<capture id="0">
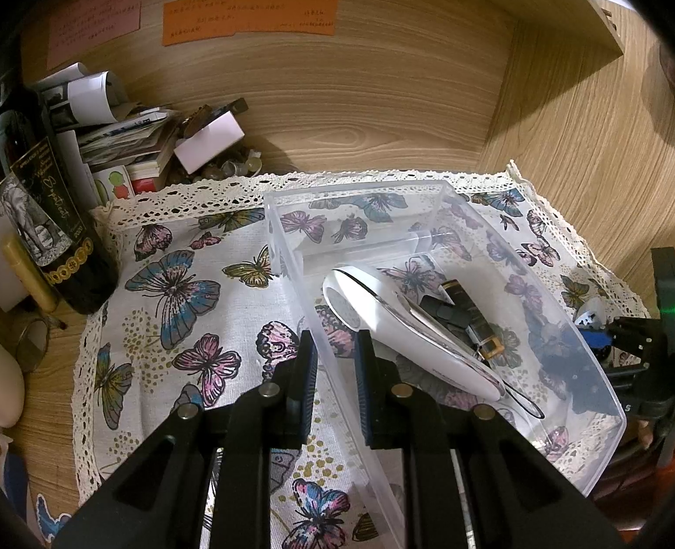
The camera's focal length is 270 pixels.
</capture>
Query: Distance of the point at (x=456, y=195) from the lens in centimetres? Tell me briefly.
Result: Somewhere near 21.4 cm.
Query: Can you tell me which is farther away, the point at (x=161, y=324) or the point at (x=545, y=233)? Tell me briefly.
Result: The point at (x=545, y=233), by depth.
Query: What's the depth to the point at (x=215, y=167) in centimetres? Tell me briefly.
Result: Maybe 24.7 cm.
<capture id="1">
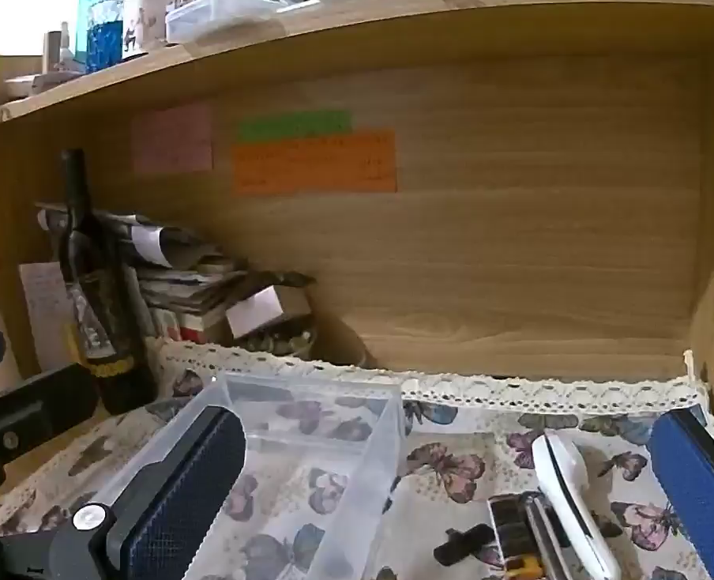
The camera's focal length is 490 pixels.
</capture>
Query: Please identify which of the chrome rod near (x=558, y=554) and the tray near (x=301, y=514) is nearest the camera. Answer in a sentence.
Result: The chrome rod is in front.
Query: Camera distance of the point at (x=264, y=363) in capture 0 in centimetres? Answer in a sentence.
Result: The depth is 16.9 cm.
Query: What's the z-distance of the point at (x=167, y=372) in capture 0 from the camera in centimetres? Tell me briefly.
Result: 15.2 cm, roughly.
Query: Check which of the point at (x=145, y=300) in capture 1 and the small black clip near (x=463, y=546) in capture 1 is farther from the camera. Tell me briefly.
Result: The point at (x=145, y=300) in capture 1, by depth.
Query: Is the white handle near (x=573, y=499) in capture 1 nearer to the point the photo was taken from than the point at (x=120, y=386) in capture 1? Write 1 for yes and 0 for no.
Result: 1
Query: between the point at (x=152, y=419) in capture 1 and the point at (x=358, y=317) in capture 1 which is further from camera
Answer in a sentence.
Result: The point at (x=358, y=317) in capture 1 lies farther out.
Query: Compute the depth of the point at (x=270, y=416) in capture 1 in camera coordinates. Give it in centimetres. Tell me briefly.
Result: Around 47.5 cm.
